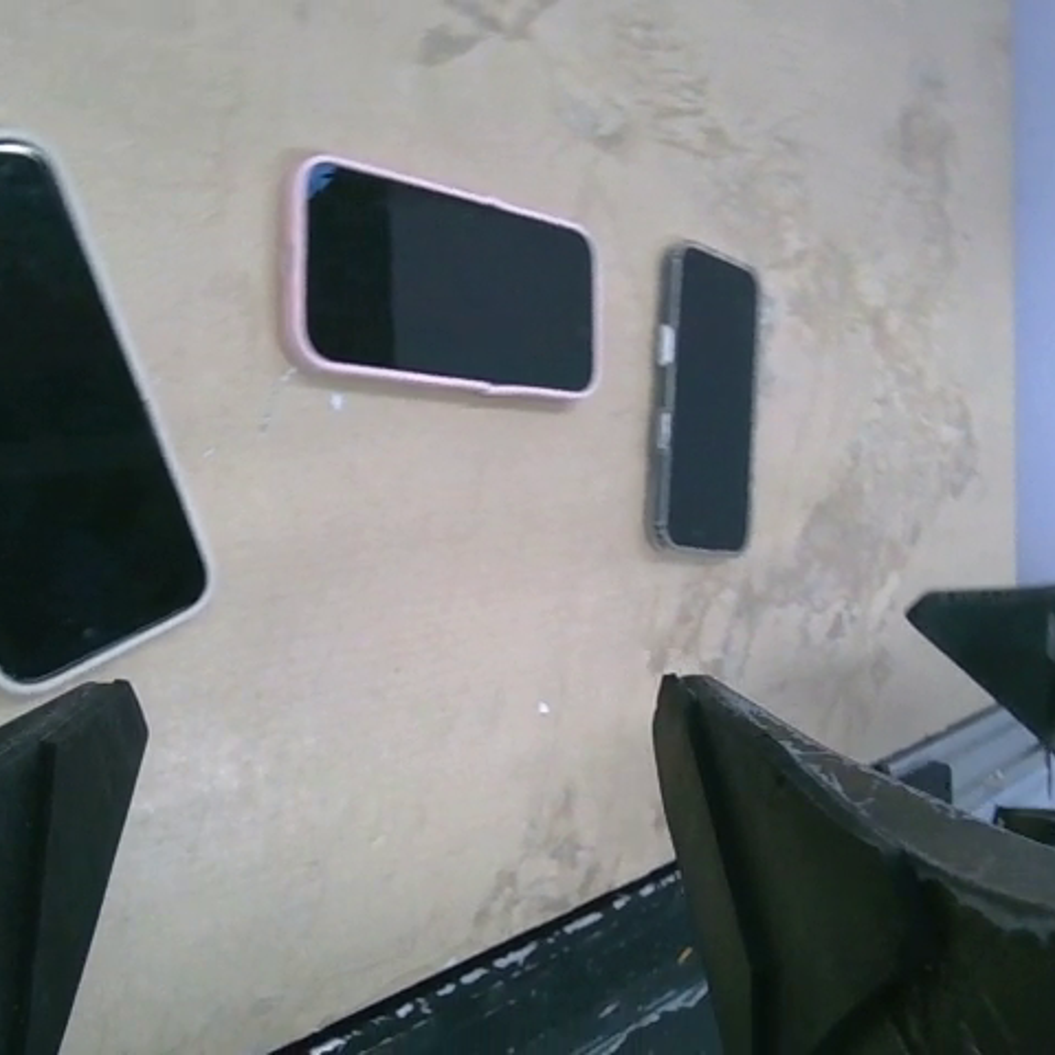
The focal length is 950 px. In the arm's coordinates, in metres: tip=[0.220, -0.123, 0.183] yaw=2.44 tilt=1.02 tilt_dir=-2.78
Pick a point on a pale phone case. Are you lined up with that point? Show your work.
Pale phone case: at (25, 141)
Spot straight below the gripper: (71, 626)
Error right in the image ~ -0.015 m
Error up in the image ~ 0.139 m
Image right, in the arm's axes = (cos(yaw), sin(yaw)) = (cos(2.44), sin(2.44)) = (-0.764, 0.645)
Image up, in the arm's axes = (-sin(yaw), cos(yaw)) = (-0.645, -0.764)
Move = error right * image right + error up * image up = -0.015 * (-0.764, 0.645) + 0.139 * (-0.645, -0.764) = (-0.078, -0.116) m
New position = tip + move = (0.220, -0.123) + (-0.078, -0.116) = (0.142, -0.239) m
Length of the move = sqrt((-0.078)**2 + (-0.116)**2) = 0.140 m
Lined up (within 0.02 m)? 0.140 >= 0.02, so no
